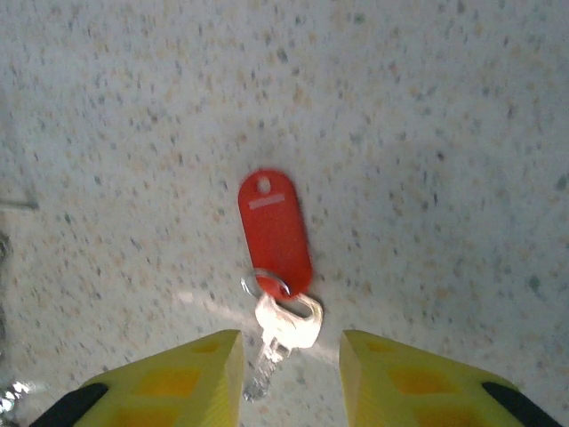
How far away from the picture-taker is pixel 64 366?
0.174m

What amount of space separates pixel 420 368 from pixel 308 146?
0.262 ft

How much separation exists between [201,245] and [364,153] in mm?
73

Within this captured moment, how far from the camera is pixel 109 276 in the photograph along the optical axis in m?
0.159

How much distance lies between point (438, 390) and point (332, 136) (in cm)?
8.3

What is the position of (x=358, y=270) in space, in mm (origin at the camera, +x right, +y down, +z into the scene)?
(26, 19, 123)

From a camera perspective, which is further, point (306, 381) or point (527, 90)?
point (306, 381)

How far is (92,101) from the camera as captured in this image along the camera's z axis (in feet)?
0.497

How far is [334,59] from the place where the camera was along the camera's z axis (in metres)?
0.118

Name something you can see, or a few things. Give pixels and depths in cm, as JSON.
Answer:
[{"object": "red tag", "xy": [276, 231], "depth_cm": 12.6}]

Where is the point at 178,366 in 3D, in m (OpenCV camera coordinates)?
(-0.022, 0.031, 0.071)

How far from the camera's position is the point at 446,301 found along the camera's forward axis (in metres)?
0.115

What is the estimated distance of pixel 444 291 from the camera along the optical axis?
0.377 ft

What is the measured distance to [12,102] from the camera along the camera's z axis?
166 mm

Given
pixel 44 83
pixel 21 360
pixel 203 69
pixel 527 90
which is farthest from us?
pixel 21 360

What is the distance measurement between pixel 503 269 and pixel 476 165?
0.111ft

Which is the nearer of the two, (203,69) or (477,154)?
(477,154)

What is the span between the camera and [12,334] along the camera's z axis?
0.183 meters
